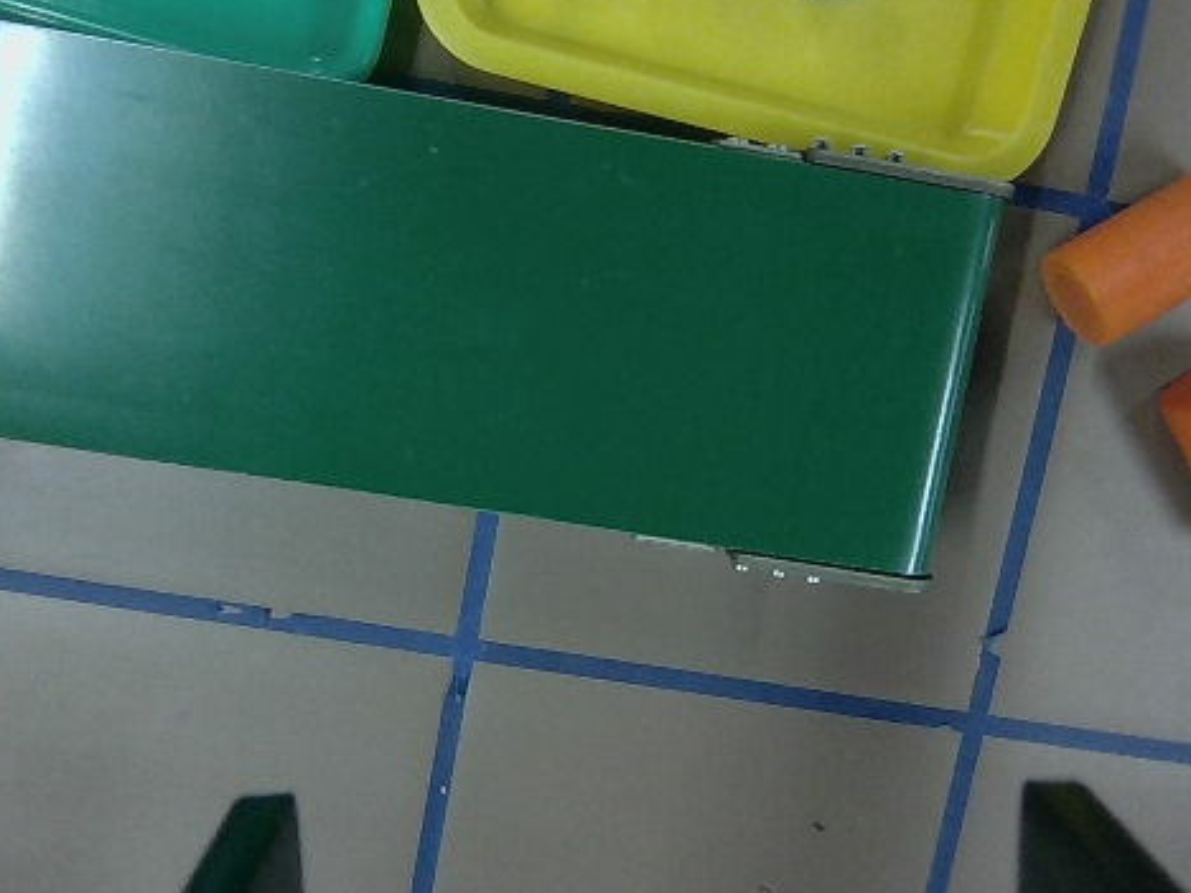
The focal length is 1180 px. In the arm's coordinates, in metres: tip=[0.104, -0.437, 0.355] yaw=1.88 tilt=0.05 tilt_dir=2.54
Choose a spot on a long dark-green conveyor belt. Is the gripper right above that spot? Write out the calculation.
Long dark-green conveyor belt: at (59, 237)
Where the gripper would land: (572, 480)
Offset right in the picture: about -0.184 m
Offset up in the picture: about 0.095 m
Picture right, in the arm's axes = (cos(yaw), sin(yaw)) = (cos(1.88), sin(1.88)) = (-0.304, 0.953)
Picture up, in the arm's axes = (-sin(yaw), cos(yaw)) = (-0.953, -0.304)
Move = offset right * picture right + offset up * picture up = -0.184 * (-0.304, 0.953) + 0.095 * (-0.953, -0.304) = (-0.035, -0.204) m
Goal = tip + move = (0.104, -0.437) + (-0.035, -0.204) = (0.069, -0.641) m
Length of the move = sqrt((-0.035)^2 + (-0.204)^2) = 0.207 m
Lined up (within 0.02 m)? 0.207 >= 0.02, so no
